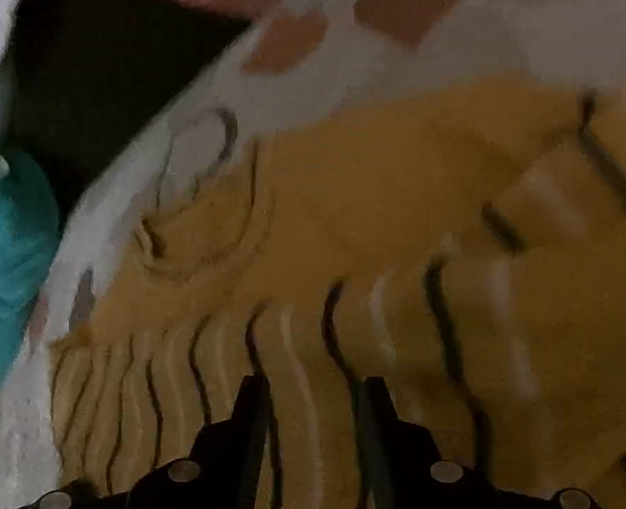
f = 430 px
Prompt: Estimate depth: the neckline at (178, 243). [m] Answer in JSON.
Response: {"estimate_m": 0.274}

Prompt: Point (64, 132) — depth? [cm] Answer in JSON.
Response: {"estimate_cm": 48.2}

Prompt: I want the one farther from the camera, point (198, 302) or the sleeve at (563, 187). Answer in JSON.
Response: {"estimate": "point (198, 302)"}

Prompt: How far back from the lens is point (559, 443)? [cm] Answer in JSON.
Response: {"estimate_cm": 9.5}

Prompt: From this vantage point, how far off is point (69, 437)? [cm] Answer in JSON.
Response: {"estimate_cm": 26.9}

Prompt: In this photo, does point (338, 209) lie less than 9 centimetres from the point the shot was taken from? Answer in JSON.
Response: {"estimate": false}

